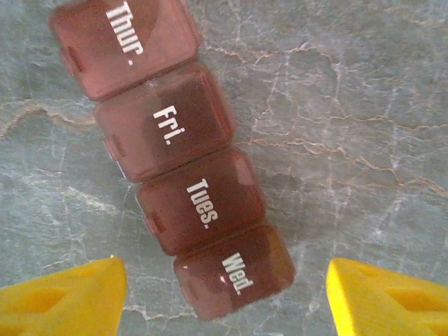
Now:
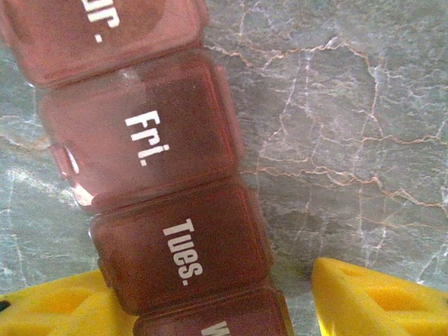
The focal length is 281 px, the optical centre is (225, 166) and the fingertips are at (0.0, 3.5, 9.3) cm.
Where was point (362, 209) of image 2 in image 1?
[331, 172]
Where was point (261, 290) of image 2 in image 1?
[262, 226]
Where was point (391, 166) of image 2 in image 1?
[351, 139]
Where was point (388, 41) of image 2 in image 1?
[345, 45]
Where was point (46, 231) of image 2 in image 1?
[88, 189]
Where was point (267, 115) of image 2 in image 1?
[258, 99]
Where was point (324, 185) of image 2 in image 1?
[301, 153]
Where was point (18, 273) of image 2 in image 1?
[64, 224]
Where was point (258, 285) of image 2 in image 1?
[259, 223]
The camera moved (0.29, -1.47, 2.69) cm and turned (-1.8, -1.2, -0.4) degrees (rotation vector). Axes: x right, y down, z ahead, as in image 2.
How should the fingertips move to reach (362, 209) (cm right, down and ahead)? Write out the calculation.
Match in image 1: (331, 172)
Lens distortion: small
Without the rotation = (331, 172) rotated by (1.8, 1.2, 0.4) degrees = (338, 164)
Parallax in y = 164 − 209 = -45 px
Pixels from centre = 164 − 166 = -2 px
Depth = (focal length × move down − pixels from centre × move ahead) / parallax = (281 × (-1.47) − (-2) × 2.69) / (-45) = (-413.07 − (-5.38)) / (-45) = -407.69 / (-45) = 9.1 cm
Right of the camera = (x − centre x) × depth / focal length = (362 − 225) × 9.1 / 281 = 4.4 cm
Down from the camera = (y − centre y) × depth / focal length = (209 − 166) × 9.1 / 281 = 1.4 cm
From the fingertips = (right, down, depth) − fingertips = (4.4, 1.4, 9.1) − (0.0, 3.5, 9.3) = (4.4, -2.1, -0.2) cm
Would the fingertips close on that exact spot? no
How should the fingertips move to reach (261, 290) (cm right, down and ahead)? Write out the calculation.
Match in image 1: (262, 226)
Lens distortion: small
Without the rotation = (262, 226) rotated by (1.8, 1.2, 0.4) degrees = (267, 217)
Parallax in y = 217 − 290 = -73 px
Pixels from centre = 217 − 166 = 51 px
Depth = (focal length × move down − pixels from centre × move ahead) / parallax = (281 × (-1.47) − 51 × 2.69) / (-73) = (-413.07 − 137.19) / (-73) = -550.26 / (-73) = 7.5 cm
Right of the camera = (x − centre x) × depth / focal length = (261 − 225) × 7.5 / 281 = 1.0 cm
Down from the camera = (y − centre y) × depth / focal length = (290 − 166) × 7.5 / 281 = 3.3 cm
From the fingertips = (right, down, depth) − fingertips = (1.0, 3.3, 7.5) − (0.0, 3.5, 9.3) = (1.0, -0.2, -1.8) cm
Would the fingertips close on that exact spot? yes
